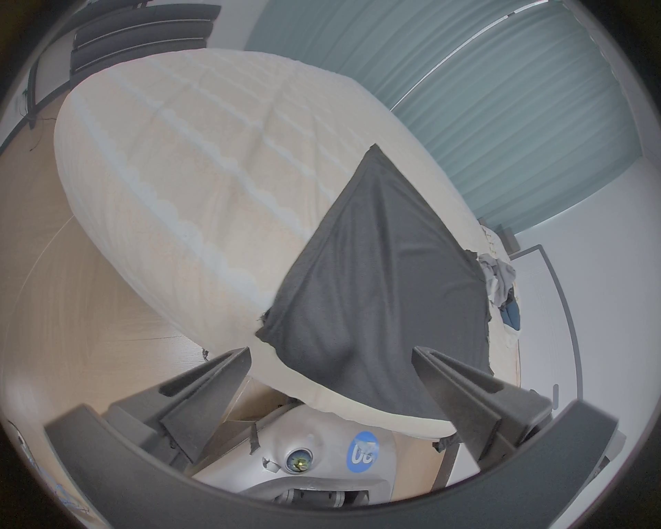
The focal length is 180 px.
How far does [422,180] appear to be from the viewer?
0.497 m

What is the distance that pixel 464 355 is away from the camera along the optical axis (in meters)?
0.272

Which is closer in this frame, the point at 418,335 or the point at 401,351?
the point at 401,351

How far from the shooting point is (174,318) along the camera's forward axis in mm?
104

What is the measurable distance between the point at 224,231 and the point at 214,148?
0.095 meters

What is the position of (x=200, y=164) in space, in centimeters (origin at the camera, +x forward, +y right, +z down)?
(12.5, -11.7, -9.0)

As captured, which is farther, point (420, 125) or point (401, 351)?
point (420, 125)

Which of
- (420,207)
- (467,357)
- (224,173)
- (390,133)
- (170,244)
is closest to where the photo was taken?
(170,244)

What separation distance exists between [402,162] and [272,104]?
38.4cm

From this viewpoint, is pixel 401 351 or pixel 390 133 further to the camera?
pixel 390 133

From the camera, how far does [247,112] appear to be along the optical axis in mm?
178

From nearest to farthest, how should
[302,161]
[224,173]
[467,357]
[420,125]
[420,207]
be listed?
1. [224,173]
2. [302,161]
3. [467,357]
4. [420,207]
5. [420,125]

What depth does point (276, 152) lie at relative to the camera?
183 millimetres

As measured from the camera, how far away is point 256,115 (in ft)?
0.607

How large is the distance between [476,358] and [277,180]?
51.0 cm

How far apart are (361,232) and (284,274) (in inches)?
4.40

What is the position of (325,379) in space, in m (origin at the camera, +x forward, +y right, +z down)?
(0.134, -0.003, 0.097)

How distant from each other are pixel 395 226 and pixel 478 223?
1358mm

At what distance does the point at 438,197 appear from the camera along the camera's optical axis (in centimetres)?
53.8

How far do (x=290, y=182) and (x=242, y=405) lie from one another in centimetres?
53.6

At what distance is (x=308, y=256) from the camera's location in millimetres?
159

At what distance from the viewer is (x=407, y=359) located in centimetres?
18.3

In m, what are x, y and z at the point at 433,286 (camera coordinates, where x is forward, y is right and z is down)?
(0.275, 0.177, 0.038)
